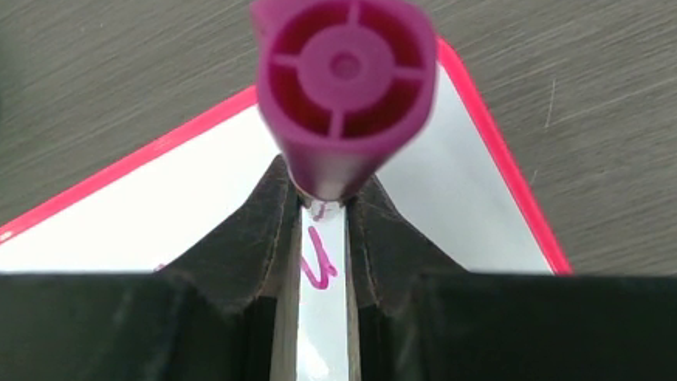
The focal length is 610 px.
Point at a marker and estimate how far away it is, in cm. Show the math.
Location: (343, 81)
Endpoints: (257, 92), (435, 79)
Size in the image = sqrt((435 - 257)^2 + (92 - 79)^2) = 178 px
Physical size ≈ 1.6 cm
Depth = focal length * physical size / size in the image = 610 * 1.6 / 178 = 5.5 cm
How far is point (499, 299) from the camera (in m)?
0.034
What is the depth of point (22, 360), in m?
0.032
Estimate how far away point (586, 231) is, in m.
0.308
